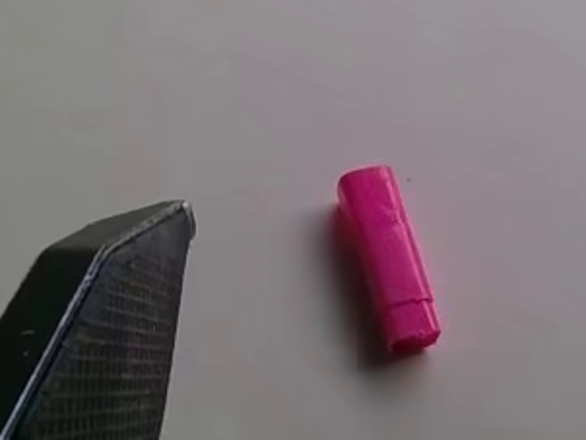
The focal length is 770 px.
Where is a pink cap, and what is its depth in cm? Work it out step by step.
Position in the image: (387, 260)
Edges: (359, 169), (419, 349)
Apparent size = sqrt((419 - 359)^2 + (349 - 169)^2) = 190 px
True size: about 3.6 cm
Depth = focal length * true size / apparent size = 770 * 3.6 / 190 = 14.6 cm
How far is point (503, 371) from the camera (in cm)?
13.9
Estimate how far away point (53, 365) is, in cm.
6.2
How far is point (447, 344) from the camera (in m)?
0.142
